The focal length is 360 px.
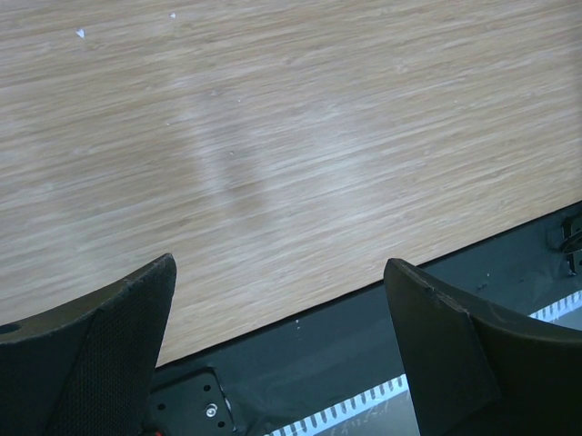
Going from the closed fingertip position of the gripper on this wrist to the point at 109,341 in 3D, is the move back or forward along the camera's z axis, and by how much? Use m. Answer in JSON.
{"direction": "back", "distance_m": 0.060}

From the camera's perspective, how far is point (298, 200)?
1.036 feet

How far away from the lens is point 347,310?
34.6cm

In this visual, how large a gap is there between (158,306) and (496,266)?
0.38 m

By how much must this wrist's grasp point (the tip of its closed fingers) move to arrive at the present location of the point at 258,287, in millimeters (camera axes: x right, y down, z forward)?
(-26, 42, 170)

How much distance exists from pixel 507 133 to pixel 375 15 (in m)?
0.18

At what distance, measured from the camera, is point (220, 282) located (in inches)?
12.16

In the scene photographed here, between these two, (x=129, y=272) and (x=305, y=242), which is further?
(x=305, y=242)

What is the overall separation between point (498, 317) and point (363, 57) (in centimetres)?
28.2

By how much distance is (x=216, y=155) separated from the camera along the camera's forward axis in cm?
29.0

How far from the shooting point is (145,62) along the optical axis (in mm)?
265

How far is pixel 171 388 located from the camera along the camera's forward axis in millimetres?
309

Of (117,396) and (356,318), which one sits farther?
(356,318)

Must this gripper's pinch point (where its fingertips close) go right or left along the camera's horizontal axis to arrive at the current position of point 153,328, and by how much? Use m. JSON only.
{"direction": "left", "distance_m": 0.043}

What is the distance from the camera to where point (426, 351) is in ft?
0.35

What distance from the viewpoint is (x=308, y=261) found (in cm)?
32.8

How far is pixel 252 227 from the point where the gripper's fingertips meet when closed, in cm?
16.2

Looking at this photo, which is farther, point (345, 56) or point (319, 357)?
point (319, 357)

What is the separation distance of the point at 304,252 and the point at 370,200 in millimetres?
80

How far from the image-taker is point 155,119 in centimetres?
27.3

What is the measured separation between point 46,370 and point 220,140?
9.53 inches

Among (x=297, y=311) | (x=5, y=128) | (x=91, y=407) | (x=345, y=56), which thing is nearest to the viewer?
(x=91, y=407)

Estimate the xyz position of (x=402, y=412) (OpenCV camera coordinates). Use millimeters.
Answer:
(119, 208, 380)

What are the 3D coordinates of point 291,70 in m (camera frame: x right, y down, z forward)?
(0.000, -0.124, 0.295)

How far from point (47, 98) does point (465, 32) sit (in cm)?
35.9

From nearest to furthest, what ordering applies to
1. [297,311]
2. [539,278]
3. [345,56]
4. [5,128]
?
[5,128] < [345,56] < [297,311] < [539,278]

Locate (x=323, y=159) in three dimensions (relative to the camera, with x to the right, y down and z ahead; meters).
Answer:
(0.028, -0.054, 0.316)
